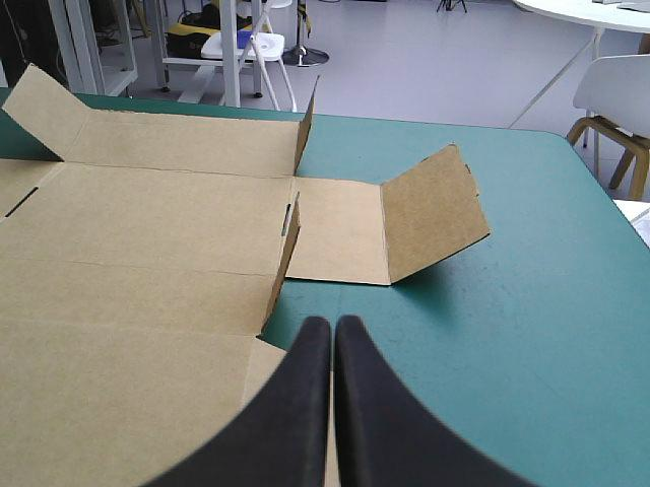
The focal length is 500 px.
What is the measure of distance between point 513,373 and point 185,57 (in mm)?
2675

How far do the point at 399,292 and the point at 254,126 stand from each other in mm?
377

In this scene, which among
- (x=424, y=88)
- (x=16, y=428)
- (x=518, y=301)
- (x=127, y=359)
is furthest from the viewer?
(x=424, y=88)

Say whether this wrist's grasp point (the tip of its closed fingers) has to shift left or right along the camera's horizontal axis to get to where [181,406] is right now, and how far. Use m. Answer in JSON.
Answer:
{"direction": "left", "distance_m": 0.095}

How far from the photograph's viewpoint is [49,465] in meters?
0.294

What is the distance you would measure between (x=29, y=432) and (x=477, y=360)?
12.21 inches

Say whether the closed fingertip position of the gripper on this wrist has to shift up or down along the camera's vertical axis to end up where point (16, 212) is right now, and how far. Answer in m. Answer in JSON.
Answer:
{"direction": "up", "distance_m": 0.039}

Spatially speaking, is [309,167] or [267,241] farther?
[309,167]

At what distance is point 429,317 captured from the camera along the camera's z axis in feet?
1.392

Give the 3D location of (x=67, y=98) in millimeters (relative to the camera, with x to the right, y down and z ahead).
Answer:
(-319, -151, 629)

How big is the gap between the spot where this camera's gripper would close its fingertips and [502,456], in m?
0.262

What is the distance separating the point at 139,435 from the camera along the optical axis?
0.313 metres

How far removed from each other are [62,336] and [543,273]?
1.386 feet

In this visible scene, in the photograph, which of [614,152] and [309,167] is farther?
[614,152]

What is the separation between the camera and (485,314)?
1.423 ft

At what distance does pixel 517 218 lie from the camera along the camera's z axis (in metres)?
0.568

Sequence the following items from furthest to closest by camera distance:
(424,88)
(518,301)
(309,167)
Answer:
1. (424,88)
2. (309,167)
3. (518,301)

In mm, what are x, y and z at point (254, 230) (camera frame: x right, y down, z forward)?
(-70, 11, 507)

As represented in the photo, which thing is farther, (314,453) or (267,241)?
(267,241)

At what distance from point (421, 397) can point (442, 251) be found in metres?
0.133

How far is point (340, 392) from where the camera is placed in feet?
0.315

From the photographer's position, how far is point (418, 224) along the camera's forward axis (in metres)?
0.491

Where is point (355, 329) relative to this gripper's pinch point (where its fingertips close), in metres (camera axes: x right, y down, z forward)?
(0.006, -0.008, -0.013)

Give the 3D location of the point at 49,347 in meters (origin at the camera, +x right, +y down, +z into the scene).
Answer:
(-0.198, 0.092, 0.365)

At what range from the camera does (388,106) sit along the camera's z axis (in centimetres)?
259.3

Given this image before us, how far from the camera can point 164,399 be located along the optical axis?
0.337 metres

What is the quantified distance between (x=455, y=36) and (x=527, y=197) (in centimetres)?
358.5
